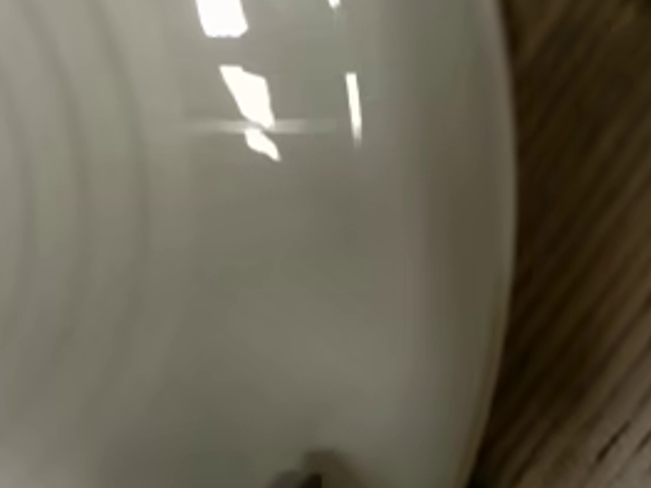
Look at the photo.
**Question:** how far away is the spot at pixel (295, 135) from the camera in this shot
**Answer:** 96 mm

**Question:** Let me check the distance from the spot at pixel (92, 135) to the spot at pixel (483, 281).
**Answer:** 51 mm

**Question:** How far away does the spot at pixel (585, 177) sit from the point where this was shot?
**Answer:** 92 mm

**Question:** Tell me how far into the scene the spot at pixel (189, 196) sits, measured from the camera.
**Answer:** 100 mm

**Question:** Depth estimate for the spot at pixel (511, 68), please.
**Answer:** 91 mm

